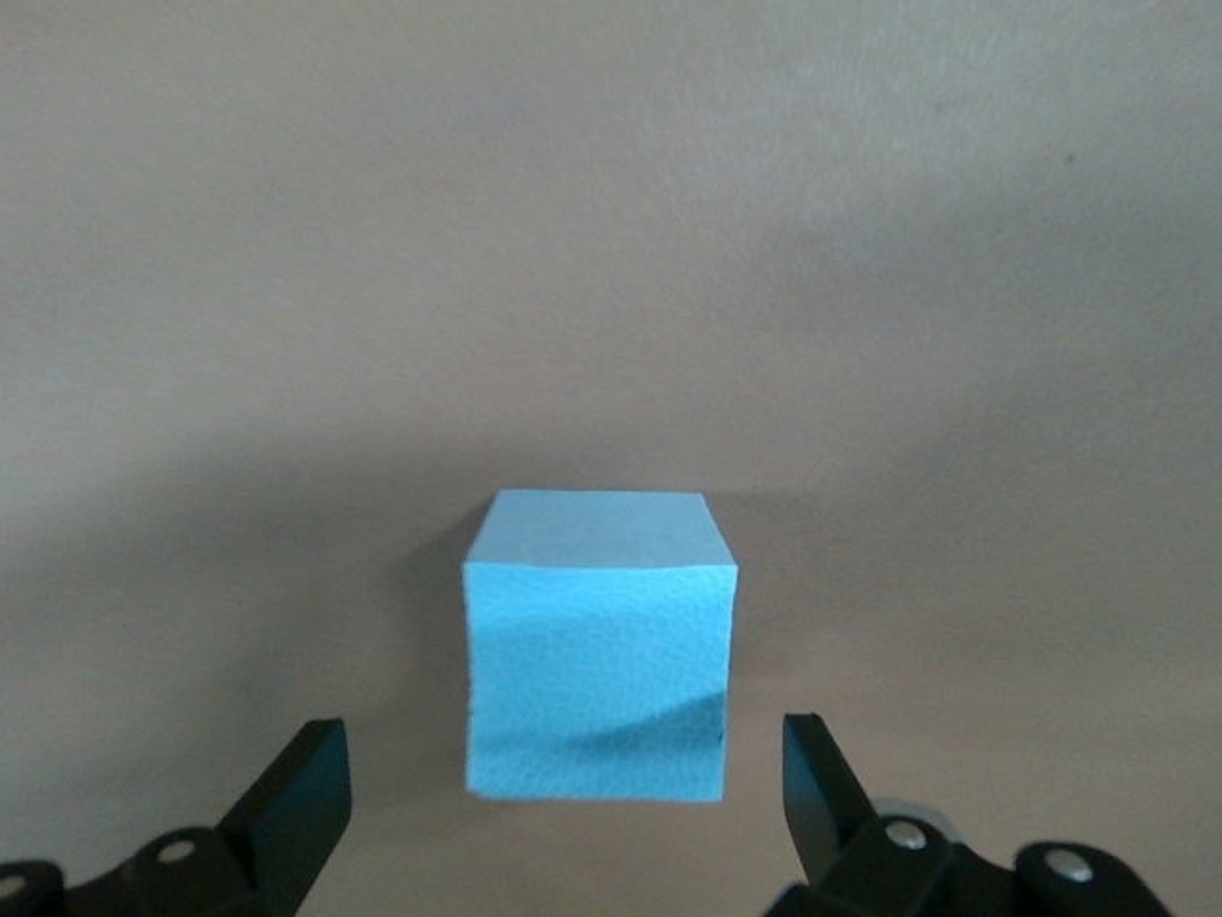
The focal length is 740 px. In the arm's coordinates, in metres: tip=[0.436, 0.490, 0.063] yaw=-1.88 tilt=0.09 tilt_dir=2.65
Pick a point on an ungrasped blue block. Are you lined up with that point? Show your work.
Ungrasped blue block: pixel (596, 644)
Spot straight below the gripper: (567, 730)
Offset right in the image ~ 0.007 m
Offset up in the image ~ 0.025 m
Image right, in the arm's axes = (cos(yaw), sin(yaw)) = (cos(-1.88), sin(-1.88)) = (-0.304, -0.953)
Image up, in the arm's axes = (-sin(yaw), cos(yaw)) = (0.953, -0.304)
Move = offset right * image right + offset up * image up = 0.007 * (-0.304, -0.953) + 0.025 * (0.953, -0.304) = (0.022, -0.014) m
Goal = tip + move = (0.436, 0.490) + (0.022, -0.014) = (0.458, 0.476) m
Length of the move = sqrt(0.022**2 + (-0.014)**2) = 0.026 m
Lined up (within 0.02 m)? 0.026 >= 0.02, so no
